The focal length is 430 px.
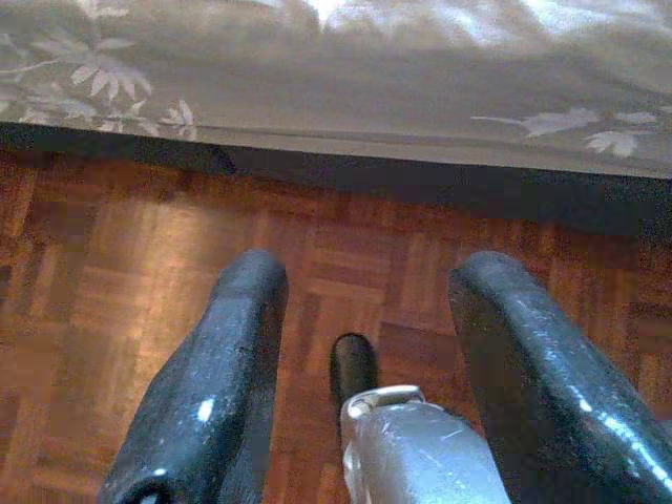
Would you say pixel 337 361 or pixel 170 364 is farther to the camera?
pixel 337 361

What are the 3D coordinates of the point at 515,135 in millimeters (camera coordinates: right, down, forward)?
(160, -107, 381)

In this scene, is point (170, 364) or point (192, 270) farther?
point (192, 270)

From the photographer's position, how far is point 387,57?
1.061 ft

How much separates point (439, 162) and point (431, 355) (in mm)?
342

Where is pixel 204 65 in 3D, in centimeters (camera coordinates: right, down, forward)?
(-11.6, -16.5, 36.9)

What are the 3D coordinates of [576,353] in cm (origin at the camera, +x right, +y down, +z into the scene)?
(3.6, 1.5, 6.3)

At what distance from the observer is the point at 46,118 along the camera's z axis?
499mm

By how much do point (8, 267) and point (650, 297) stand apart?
1054 mm

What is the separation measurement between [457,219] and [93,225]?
0.600 m

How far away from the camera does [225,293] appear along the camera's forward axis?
3.04 inches

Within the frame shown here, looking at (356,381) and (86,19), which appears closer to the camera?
(86,19)

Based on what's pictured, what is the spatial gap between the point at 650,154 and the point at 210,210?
1.916ft

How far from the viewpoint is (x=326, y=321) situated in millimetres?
680

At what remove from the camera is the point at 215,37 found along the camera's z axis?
33.9 cm

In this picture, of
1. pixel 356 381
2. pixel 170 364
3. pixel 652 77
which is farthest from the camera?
pixel 356 381

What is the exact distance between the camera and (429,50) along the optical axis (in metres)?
0.312

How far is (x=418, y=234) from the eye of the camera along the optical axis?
0.683 m

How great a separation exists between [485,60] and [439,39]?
37 millimetres

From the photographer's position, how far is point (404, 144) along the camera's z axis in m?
0.419

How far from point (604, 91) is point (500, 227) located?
0.377m

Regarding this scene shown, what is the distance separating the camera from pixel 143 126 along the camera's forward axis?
0.474m

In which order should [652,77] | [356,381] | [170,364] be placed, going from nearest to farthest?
[170,364] < [652,77] < [356,381]
